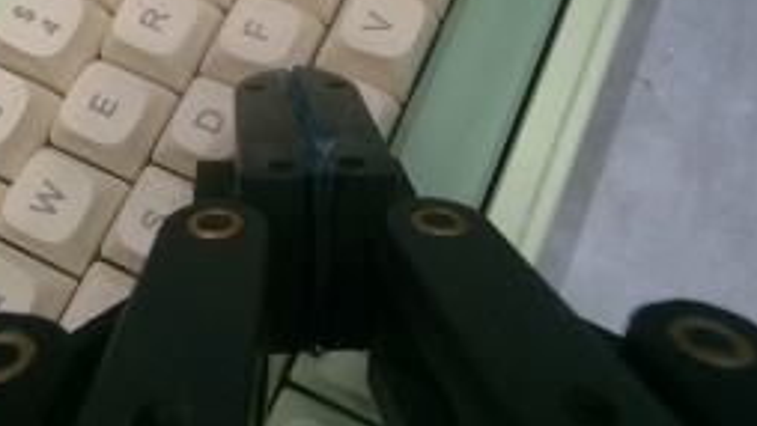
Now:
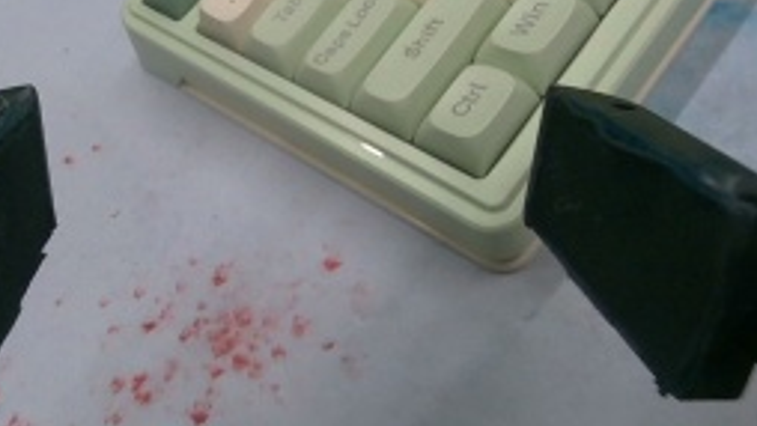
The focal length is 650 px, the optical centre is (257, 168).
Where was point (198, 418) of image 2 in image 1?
out of view
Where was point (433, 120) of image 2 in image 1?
out of view
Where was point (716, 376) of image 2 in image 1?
on the gripper
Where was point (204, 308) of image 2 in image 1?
out of view
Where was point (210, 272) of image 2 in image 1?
out of view
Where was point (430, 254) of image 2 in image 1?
out of view
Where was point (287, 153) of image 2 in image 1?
out of view
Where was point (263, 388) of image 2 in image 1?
out of view
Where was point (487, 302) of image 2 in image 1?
out of view
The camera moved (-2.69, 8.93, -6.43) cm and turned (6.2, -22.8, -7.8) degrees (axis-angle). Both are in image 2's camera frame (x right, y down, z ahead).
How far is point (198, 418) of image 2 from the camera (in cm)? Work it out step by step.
Match in image 1: out of view, so can't triangulate
Depth by eye ~ 16.1 cm
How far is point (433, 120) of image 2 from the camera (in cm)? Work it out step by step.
Match in image 1: out of view, so can't triangulate
Depth by eye ~ 13.9 cm
